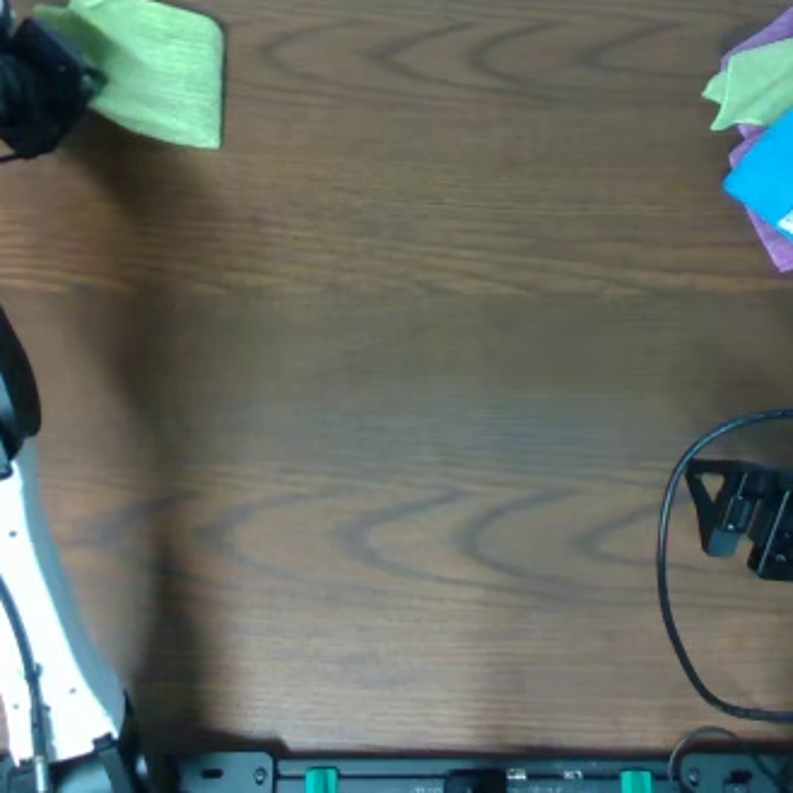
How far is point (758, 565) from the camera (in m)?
0.696
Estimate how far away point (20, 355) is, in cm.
63.5
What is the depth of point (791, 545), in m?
0.696
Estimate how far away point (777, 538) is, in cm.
69.0
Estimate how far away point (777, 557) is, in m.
0.695
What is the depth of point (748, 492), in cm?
69.6
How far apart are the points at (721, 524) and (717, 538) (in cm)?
1.2
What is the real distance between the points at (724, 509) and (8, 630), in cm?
44.1
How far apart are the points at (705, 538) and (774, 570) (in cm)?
4.8
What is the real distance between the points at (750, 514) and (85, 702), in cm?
42.8
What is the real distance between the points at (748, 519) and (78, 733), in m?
0.436
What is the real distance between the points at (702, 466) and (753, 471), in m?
0.067
